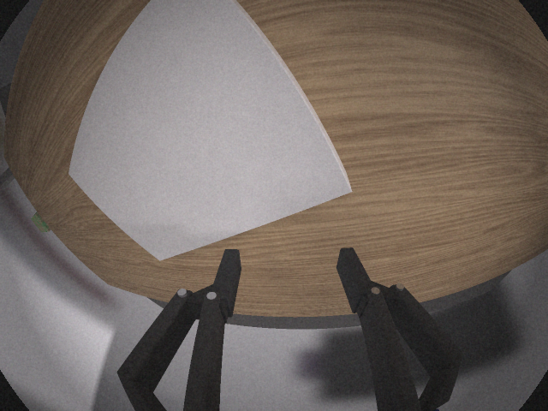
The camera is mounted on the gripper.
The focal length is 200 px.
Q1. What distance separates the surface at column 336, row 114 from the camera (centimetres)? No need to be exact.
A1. 11 centimetres or so.

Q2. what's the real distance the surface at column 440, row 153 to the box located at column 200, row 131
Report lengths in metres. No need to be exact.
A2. It's about 0.17 metres.

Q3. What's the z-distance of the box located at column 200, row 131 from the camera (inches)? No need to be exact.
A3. Its depth is about 4 inches.

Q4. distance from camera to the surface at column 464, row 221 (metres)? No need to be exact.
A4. About 0.15 metres.

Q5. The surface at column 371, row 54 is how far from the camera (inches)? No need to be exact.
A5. Around 3 inches.

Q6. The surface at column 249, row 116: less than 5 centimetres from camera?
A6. No

